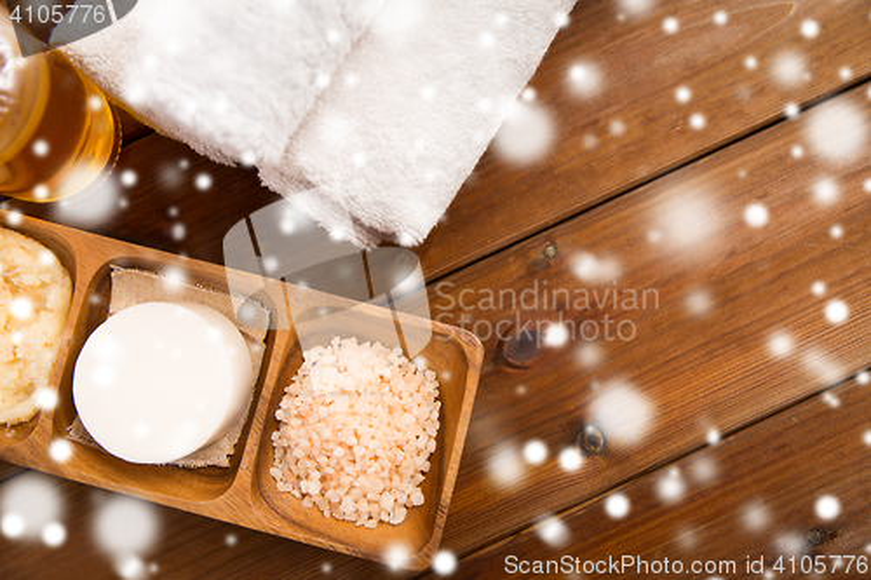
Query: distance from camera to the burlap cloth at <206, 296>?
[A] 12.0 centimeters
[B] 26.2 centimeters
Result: B
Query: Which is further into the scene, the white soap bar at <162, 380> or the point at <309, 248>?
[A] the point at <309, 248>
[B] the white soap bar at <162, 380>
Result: A
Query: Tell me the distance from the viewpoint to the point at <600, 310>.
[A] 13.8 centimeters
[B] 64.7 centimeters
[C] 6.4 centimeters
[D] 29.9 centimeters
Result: D
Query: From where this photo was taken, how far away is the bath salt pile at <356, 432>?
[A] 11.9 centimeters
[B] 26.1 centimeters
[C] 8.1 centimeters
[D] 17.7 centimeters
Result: B
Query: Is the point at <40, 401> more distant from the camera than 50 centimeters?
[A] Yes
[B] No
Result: B
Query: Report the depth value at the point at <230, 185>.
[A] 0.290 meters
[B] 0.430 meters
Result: A
